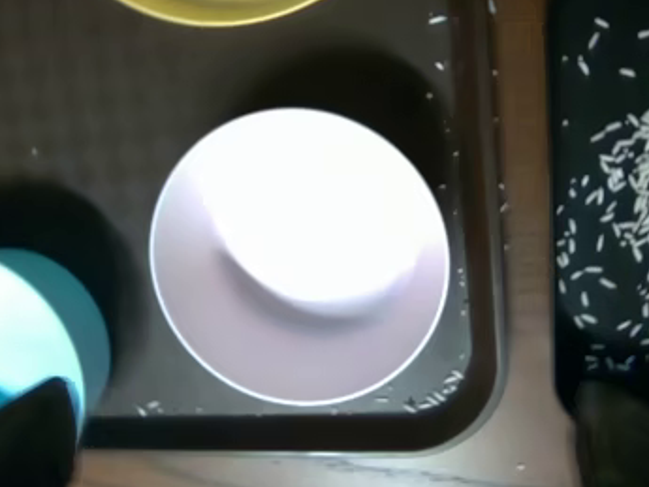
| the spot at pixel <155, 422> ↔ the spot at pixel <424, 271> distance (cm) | 16.8 |
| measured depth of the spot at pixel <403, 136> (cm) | 26.6 |
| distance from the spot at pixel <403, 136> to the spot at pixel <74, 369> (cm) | 17.6 |
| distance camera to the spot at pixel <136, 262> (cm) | 30.3 |
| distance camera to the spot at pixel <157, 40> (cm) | 27.5 |
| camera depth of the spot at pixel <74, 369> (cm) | 26.8 |
